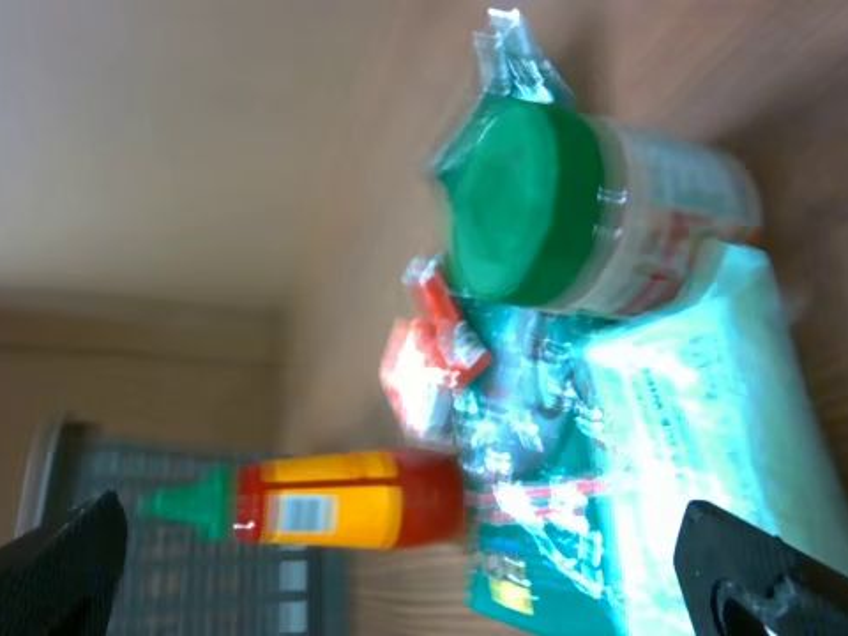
Query: The jar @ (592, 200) should sit in the middle of the final image. Adding canvas is not allowed, only trimming: which side, left or right?
[A] left
[B] right
Result: A
Query: Would shifting the green lid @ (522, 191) to the right, in the camera's view, reduce its clearance from the printed barcode?
[A] no
[B] yes
Result: A
Query: If the lens is focused on the printed barcode, should I tell the photographer to turn the focus nearer or farther to sharpen the jar?
[A] nearer
[B] farther
Result: A
Query: If a photographer sorted just the printed barcode and the jar into near and far layers, would the jar go in the foreground or the background?
[A] the background
[B] the foreground
Result: B
Query: If this image were split down the middle into two tiles, which tile would hold the jar, left or right?
[A] left
[B] right
Result: B
Query: Reading the scene right to left like a line of text, which comes first, the green lid or the printed barcode?
[A] the green lid
[B] the printed barcode
Result: A
